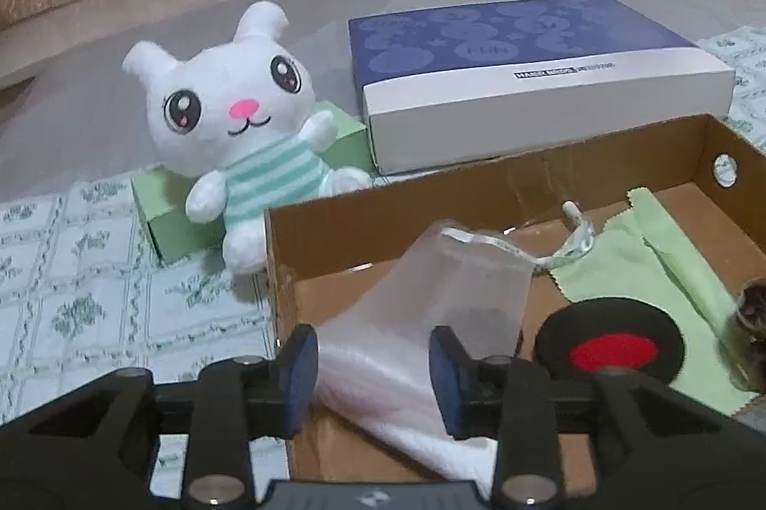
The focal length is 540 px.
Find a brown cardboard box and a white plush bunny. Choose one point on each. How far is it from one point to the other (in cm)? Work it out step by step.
Brown cardboard box: pixel (759, 227), depth ≈ 31.3 cm
White plush bunny: pixel (234, 120), depth ≈ 33.5 cm
Gap across the image ≈ 37.6 cm
Depth gap = 33.5 - 31.3 = 2.2 cm
Straight-line distance = √(gap across the image² + depth gap²) = √(37.6² + 2.2²) = 37.7 cm
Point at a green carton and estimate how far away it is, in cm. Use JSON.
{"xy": [158, 191], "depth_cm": 39.0}
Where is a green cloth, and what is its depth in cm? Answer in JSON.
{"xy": [643, 259], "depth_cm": 32.0}
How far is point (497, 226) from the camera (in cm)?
36.1
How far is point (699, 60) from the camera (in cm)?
43.9
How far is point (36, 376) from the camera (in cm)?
29.8
